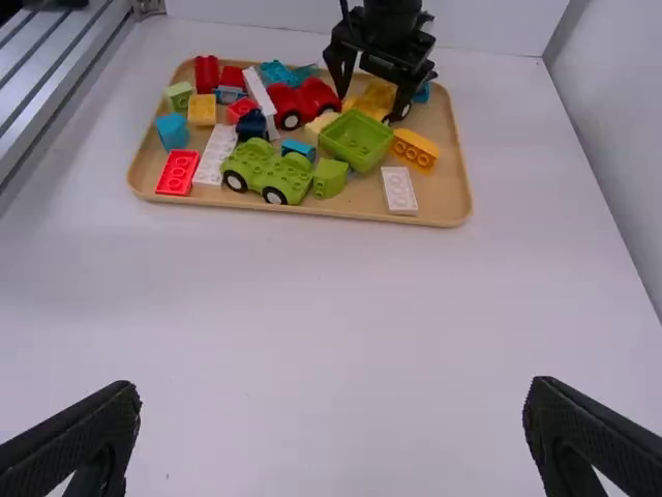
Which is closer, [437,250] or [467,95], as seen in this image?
[437,250]

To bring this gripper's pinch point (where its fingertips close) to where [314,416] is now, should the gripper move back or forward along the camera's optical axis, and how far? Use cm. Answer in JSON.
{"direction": "forward", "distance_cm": 22.6}

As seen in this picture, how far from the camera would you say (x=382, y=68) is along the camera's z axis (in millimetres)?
454

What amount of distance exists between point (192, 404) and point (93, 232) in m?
0.207

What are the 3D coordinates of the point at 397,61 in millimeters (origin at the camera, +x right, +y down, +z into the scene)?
(70, -206, 433)

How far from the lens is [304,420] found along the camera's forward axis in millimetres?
318

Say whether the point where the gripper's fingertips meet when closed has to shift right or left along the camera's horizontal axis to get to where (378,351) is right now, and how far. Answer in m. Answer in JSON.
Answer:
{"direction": "right", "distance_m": 0.040}

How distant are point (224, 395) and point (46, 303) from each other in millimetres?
183

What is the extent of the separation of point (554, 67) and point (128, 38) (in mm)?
685

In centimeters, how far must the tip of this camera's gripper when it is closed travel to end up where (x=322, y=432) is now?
24.4

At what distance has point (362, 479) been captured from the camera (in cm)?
29.8

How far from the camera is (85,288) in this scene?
36.7 cm

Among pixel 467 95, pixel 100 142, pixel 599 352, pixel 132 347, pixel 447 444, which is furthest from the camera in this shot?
pixel 467 95

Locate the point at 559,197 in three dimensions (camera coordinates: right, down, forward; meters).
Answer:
(0.276, -0.068, 0.490)

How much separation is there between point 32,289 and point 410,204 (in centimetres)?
37.5

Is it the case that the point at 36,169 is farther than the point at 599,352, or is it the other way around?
the point at 36,169

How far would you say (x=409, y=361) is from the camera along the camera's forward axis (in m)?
0.354

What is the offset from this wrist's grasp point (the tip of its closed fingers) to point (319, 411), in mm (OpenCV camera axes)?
(-11, 91, 229)

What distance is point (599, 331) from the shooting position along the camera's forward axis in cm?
38.7

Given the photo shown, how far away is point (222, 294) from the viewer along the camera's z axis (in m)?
0.375

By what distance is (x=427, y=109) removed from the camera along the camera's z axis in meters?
0.561

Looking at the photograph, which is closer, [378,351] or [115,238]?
[378,351]

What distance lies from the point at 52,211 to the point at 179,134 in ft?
0.504

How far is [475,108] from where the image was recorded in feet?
1.898

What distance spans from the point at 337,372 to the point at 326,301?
0.067 m

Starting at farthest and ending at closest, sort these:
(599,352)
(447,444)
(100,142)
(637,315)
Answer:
(100,142)
(637,315)
(599,352)
(447,444)

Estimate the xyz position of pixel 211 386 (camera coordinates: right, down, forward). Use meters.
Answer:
(-0.098, 0.108, 0.327)
